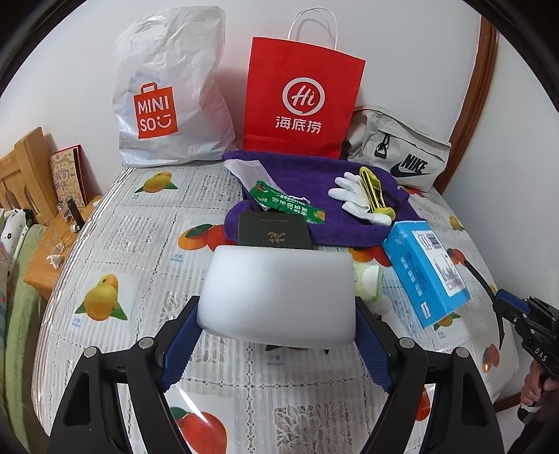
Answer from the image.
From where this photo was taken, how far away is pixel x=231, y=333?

94 mm

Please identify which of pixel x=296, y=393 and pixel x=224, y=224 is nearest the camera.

pixel x=296, y=393

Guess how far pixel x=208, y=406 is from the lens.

151 mm

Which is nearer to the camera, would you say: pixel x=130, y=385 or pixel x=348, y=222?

pixel x=130, y=385

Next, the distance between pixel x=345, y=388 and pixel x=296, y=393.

55 mm

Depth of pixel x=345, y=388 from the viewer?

181 mm

